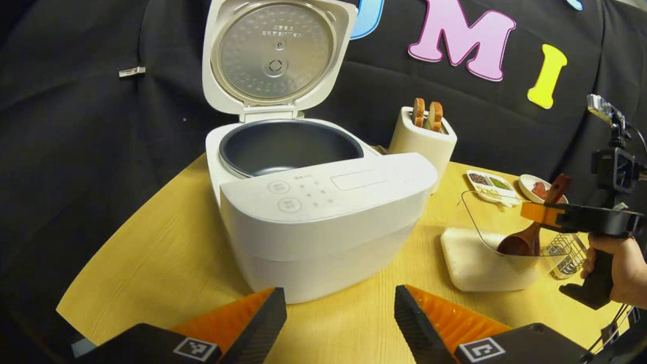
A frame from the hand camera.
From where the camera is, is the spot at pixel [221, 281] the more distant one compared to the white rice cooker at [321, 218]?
Yes
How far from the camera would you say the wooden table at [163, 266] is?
~285 millimetres
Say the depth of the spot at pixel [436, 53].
~617 millimetres
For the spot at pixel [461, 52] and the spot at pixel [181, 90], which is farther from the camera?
The spot at pixel [181, 90]
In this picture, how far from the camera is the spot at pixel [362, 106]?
~741 millimetres
